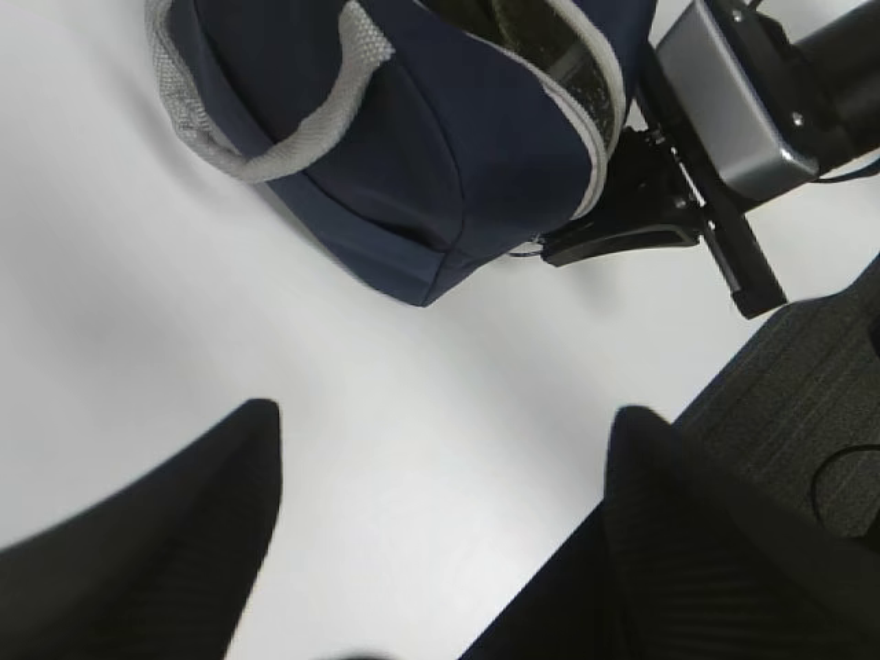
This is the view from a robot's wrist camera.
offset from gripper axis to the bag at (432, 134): 5 millimetres left, then 48 millimetres up
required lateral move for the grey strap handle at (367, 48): left
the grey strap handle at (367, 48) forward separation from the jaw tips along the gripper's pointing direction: 109 millimetres
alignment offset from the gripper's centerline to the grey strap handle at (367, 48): 24 millimetres left, then 72 millimetres up
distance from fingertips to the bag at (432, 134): 123 millimetres
